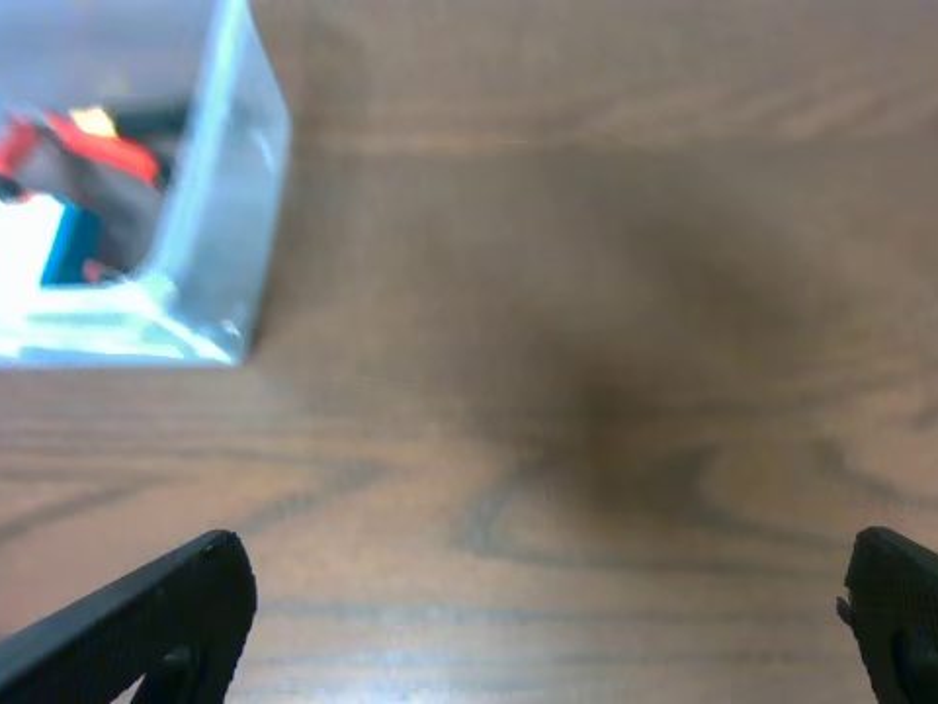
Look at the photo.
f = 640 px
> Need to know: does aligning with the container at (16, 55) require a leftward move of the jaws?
Yes
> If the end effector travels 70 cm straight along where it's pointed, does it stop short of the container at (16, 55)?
No
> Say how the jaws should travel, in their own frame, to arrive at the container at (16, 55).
Left: 29.3 cm; up: 7.5 cm; forward: 31.3 cm
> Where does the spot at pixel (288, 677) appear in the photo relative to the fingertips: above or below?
Below
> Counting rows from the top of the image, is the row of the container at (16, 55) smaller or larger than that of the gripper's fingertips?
Smaller
